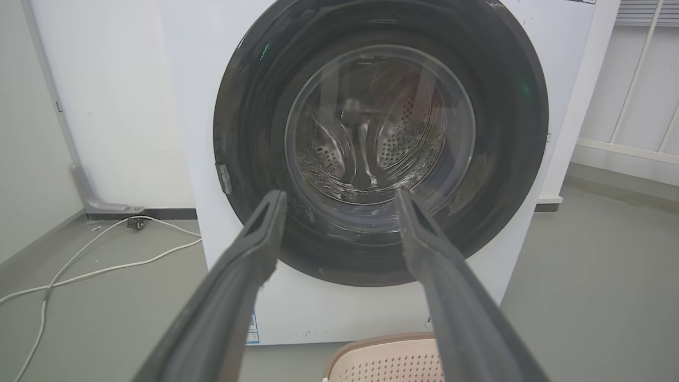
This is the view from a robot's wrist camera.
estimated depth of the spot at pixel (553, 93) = 41.7 cm
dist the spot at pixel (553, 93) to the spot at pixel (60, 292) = 126.4 cm
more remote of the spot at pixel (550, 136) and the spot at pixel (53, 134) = The spot at pixel (53, 134)
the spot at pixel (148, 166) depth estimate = 103.4 cm
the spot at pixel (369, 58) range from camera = 39.6 cm
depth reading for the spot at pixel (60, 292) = 78.7 cm
